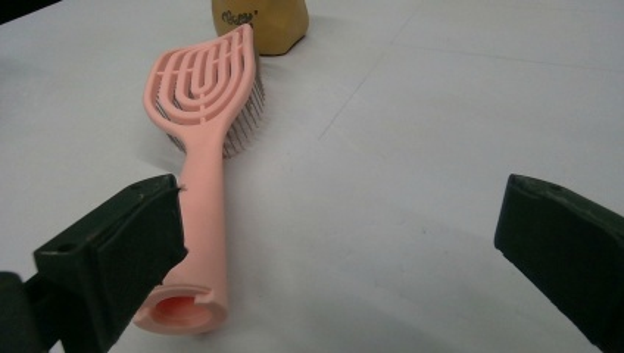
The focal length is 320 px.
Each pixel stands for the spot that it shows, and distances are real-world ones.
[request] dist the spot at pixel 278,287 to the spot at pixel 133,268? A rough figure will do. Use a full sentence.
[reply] The direct distance between the spot at pixel 278,287 and the spot at pixel 133,268 works out to 78 mm.
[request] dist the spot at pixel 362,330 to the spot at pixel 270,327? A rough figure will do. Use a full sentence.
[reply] The direct distance between the spot at pixel 362,330 and the spot at pixel 270,327 works out to 36 mm.
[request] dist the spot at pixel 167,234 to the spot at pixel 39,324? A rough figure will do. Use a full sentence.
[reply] The direct distance between the spot at pixel 167,234 and the spot at pixel 39,324 works out to 29 mm.
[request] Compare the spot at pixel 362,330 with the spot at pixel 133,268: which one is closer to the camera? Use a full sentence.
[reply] For the spot at pixel 362,330 versus the spot at pixel 133,268, closer to the camera is the spot at pixel 133,268.
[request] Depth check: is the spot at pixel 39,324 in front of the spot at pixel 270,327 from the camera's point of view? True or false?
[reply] True.
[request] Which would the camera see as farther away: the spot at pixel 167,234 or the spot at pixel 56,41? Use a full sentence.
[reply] When the spot at pixel 167,234 and the spot at pixel 56,41 are compared by camera distance, the farther is the spot at pixel 56,41.
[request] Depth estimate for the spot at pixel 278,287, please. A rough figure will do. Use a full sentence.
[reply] The distance from the camera to the spot at pixel 278,287 comes out to 136 mm.
